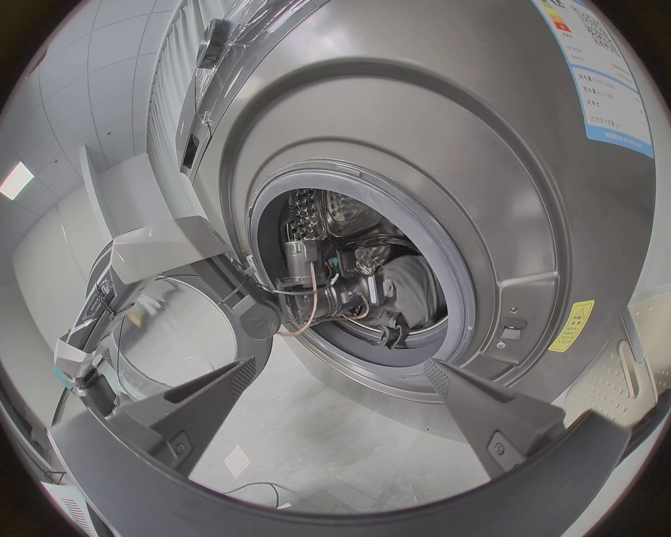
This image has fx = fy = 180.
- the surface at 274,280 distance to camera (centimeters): 33.1
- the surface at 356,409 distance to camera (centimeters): 48.8
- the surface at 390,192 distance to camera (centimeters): 11.4
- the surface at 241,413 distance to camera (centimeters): 56.0
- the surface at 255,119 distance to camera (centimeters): 13.5
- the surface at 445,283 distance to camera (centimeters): 12.5
